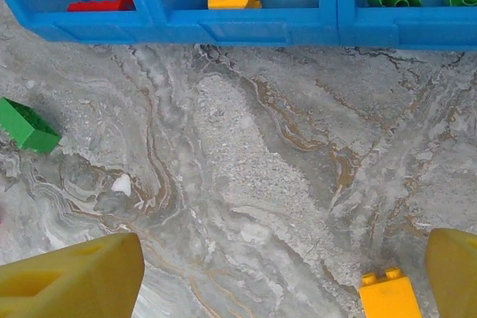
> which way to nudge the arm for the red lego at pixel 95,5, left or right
Left
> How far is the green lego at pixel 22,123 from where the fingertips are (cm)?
About 33.7 centimetres
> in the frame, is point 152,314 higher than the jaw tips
No
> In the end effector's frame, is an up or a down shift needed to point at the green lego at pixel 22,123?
Down
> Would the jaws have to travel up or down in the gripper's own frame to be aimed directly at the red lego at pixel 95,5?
Up
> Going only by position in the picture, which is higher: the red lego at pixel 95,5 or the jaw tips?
The red lego at pixel 95,5
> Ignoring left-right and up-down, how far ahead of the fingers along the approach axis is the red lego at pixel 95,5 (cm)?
About 28.7 centimetres
